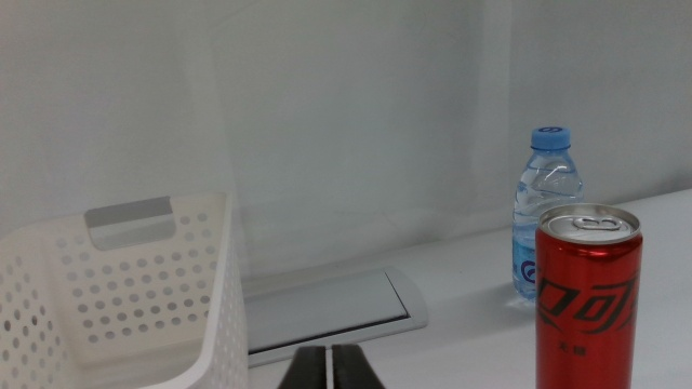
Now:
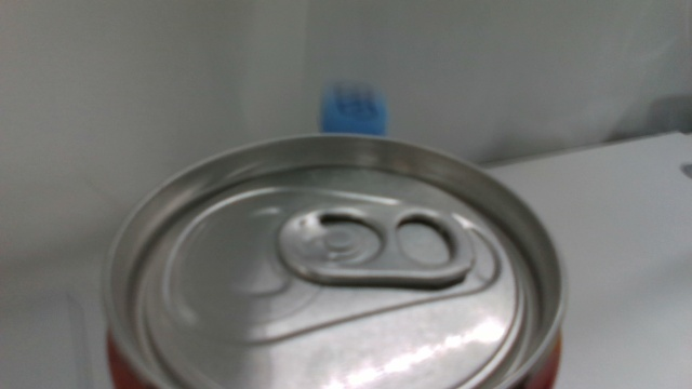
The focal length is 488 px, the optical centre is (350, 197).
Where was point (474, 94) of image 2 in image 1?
[646, 123]
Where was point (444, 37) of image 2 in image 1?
[615, 84]
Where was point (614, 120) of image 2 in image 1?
out of view
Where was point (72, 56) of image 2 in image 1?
[412, 110]
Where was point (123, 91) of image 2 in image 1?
[431, 127]
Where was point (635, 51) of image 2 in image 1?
out of view
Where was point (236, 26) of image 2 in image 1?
[486, 89]
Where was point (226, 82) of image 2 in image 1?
[480, 120]
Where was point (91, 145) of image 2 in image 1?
[412, 157]
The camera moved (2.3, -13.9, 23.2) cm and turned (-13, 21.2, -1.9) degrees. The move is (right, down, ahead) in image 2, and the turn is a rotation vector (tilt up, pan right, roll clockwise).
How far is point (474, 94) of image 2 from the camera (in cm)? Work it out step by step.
In image 1: (646, 123)
Lens distortion: small
Corrected for the turn = (646, 123) rotated by (13, -21.2, 1.9) degrees = (449, 28)
Parallax in y = 28 - 94 = -66 px
Pixels from centre = 28 - 197 = -169 px
Depth = (focal length * move down - pixels from centre * move ahead) / parallax = (488 * (-13.9) - (-169) * 23.2) / (-66) = (-6783.2 - (-3920.8)) / (-66) = -2862.4 / (-66) = 43.4 cm
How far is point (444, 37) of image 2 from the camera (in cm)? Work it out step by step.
In image 1: (615, 84)
Lens distortion: small
Corrected for the turn = (615, 84) rotated by (13, -21.2, 1.9) degrees = (428, -14)
Parallax in y = -14 - 37 = -51 px
Pixels from centre = -14 - 197 = -211 px
Depth = (focal length * move down - pixels from centre * move ahead) / parallax = (488 * (-13.9) - (-211) * 23.2) / (-51) = (-6783.2 - (-4895.2)) / (-51) = -1888 / (-51) = 37.0 cm
